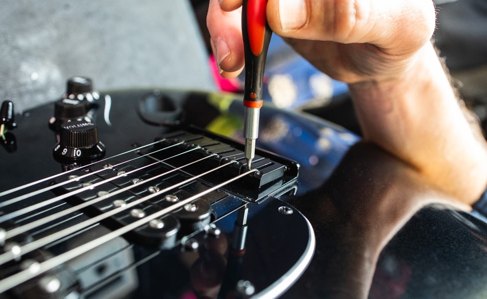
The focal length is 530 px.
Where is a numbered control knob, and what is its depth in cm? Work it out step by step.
Location: (78, 143)
Edge pixels: (53, 149), (98, 138)
Apparent size = √((98 − 53)² + (149 − 138)²) = 46 px
True size ≈ 2.2 cm
Distance from the camera = focal length × true size / apparent size = 530 × 2.2 / 46 = 25.3 cm
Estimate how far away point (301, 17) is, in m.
0.22
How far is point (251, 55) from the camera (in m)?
0.23
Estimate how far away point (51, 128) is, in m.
0.28
